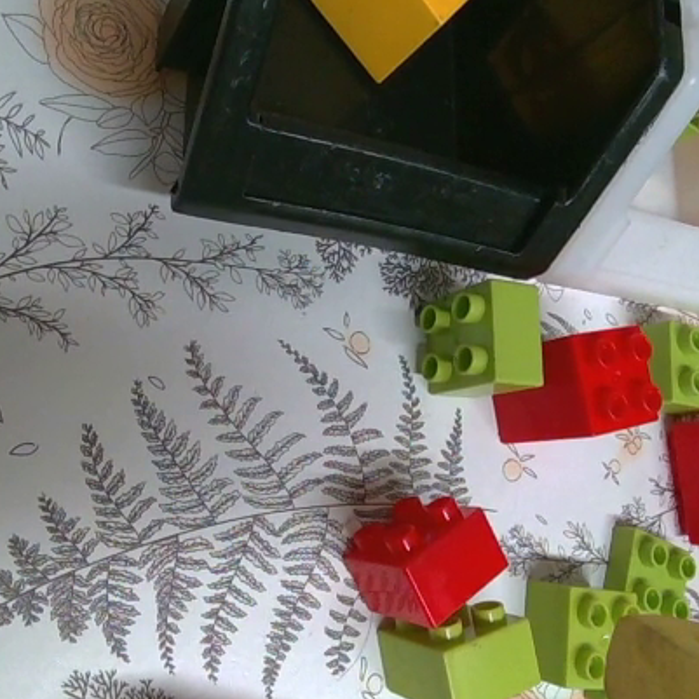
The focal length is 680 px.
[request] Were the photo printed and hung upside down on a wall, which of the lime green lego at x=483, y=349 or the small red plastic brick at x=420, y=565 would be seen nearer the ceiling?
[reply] the small red plastic brick
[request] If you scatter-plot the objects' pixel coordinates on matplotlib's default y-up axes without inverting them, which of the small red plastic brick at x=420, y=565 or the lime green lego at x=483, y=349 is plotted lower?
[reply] the lime green lego
